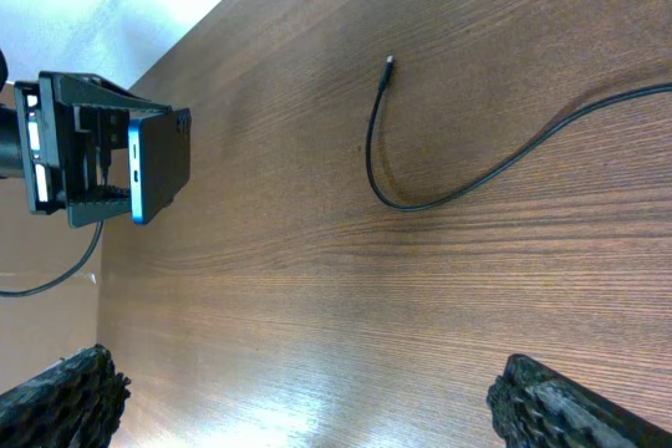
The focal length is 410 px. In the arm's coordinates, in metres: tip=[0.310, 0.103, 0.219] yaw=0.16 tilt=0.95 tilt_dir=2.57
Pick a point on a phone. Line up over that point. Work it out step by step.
Phone: pixel (158, 132)
Where the gripper would land: (575, 316)
Gap right in the image ≈ -0.215 m
Gap up in the image ≈ 0.130 m
Image right, in the arm's axes = (cos(yaw), sin(yaw)) = (cos(0.16), sin(0.16)) = (0.987, 0.159)
Image up, in the arm's axes = (-sin(yaw), cos(yaw)) = (-0.159, 0.987)
Move = gap right · image right + gap up · image up = -0.215 · (0.987, 0.159) + 0.130 · (-0.159, 0.987) = (-0.233, 0.094) m
New position = tip + move = (0.310, 0.103) + (-0.233, 0.094) = (0.077, 0.197) m
Distance to move = √((-0.233)² + 0.094²) = 0.251 m
Lined up already (within 0.02 m)? 0.251 ≥ 0.02, so no
